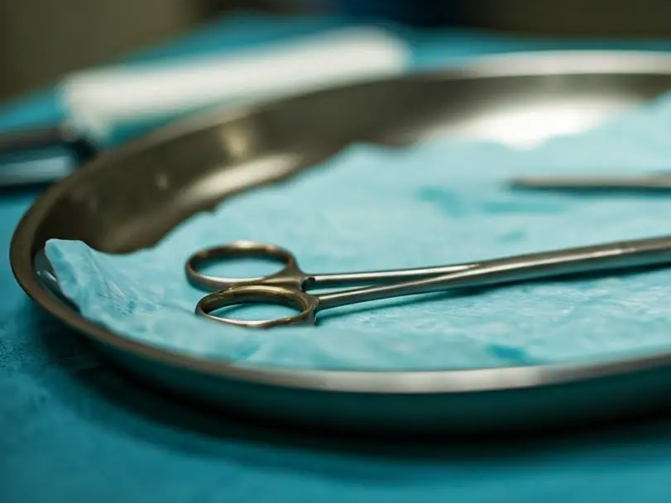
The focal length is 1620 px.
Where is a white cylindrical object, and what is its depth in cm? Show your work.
Location: (227, 79)
Endpoints: (63, 103), (405, 46)
Apparent size = √((405 - 63)² + (103 - 46)²) = 347 px
Physical size ≈ 13.3 cm
Distance = focal length × physical size / apparent size = 1620 × 13.3 / 347 = 62.1 cm
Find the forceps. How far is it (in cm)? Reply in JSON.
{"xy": [487, 270], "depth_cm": 41.6}
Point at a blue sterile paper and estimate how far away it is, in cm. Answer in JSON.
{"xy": [510, 223], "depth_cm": 47.4}
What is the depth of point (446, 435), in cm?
36.5
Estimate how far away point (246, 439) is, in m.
0.370
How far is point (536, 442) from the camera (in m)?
0.365
